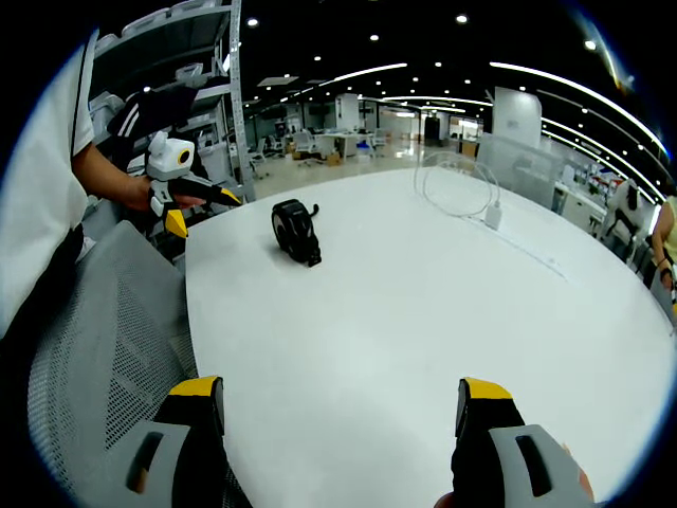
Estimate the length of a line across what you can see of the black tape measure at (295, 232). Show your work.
Real span: about 9.5 cm
Edges: (294, 199), (297, 260)
Span in the image = sqrt((297 - 294)^2 + (260 - 199)^2) = 61 px
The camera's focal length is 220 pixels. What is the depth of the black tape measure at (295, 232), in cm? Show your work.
Distance from the camera = focal length * real span / span in the image = 220 * 9.5 / 61 = 34.3 cm
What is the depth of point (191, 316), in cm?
25.0
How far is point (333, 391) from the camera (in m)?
0.18
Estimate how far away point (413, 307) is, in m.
0.26
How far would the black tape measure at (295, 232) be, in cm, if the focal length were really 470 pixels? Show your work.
Distance from the camera = focal length * real span / span in the image = 470 * 9.5 / 61 = 73.2 cm
